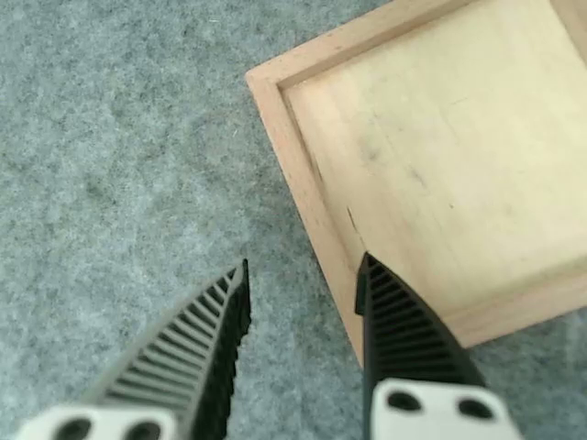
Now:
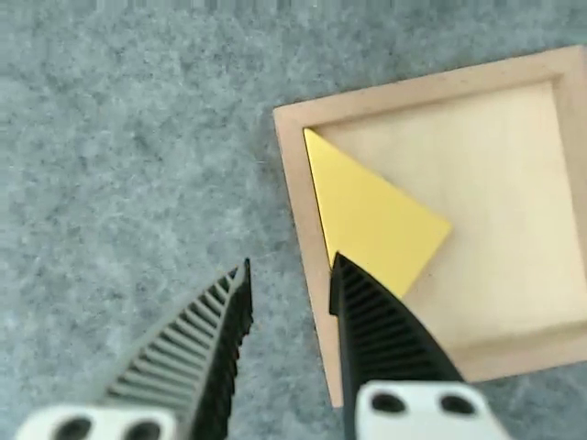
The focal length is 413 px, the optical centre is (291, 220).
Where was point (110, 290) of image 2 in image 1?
[96, 343]
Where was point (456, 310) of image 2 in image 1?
[454, 257]
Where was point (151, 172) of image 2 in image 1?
[110, 217]
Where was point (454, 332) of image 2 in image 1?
[461, 283]
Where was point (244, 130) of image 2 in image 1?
[182, 149]
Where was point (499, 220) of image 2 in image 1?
[465, 145]
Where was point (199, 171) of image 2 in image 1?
[151, 201]
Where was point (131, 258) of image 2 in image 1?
[108, 304]
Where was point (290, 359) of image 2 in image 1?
[289, 367]
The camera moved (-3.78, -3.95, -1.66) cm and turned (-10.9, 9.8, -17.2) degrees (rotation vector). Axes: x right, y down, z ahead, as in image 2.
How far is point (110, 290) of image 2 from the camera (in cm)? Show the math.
In image 1: (96, 343)
Lens distortion: small
With the camera's turn undone = (96, 343) rotated by (10.9, -9.8, 17.2) degrees = (-11, 192)
Shift in x = -11 − 110 = -121 px
Pixels from centre = -11 − 291 = -302 px
Depth = (focal length × move right − pixels from centre × move ahead) / shift = (413 × (-3.78) − (-302) × (-1.66)) / (-121) = (-1561.14 − 501.32) / (-121) = -2062.46 / (-121) = 17.0 cm
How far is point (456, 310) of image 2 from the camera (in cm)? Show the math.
In image 1: (454, 257)
Lens distortion: small
With the camera's turn undone = (454, 257) rotated by (10.9, -9.8, 17.2) degrees = (371, 213)
Shift in y = 213 − 310 = -97 px
Pixels from centre = 213 − 220 = -7 px
Depth = (focal length × move down − pixels from centre × move ahead) / shift = (413 × (-3.95) − (-7) × (-1.66)) / (-97) = (-1631.35 − 11.62) / (-97) = -1642.97 / (-97) = 16.9 cm
